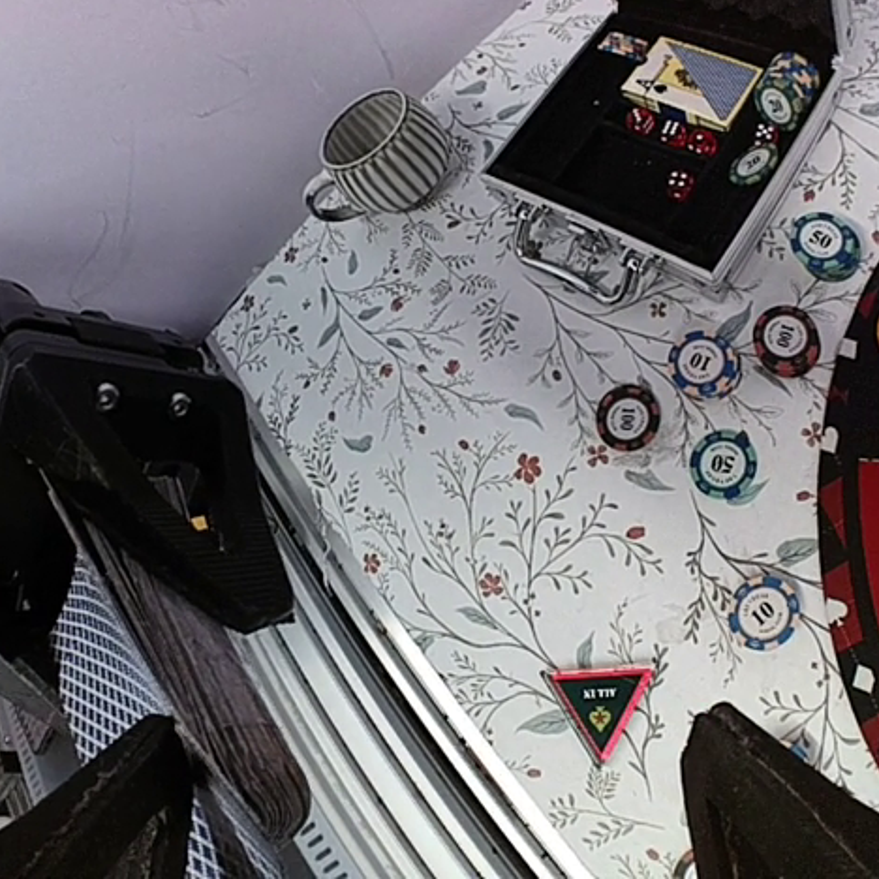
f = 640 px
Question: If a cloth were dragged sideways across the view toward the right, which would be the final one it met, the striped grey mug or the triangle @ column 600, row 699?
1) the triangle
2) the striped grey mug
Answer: 1

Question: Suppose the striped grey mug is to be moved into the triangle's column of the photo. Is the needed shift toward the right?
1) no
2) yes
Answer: 2

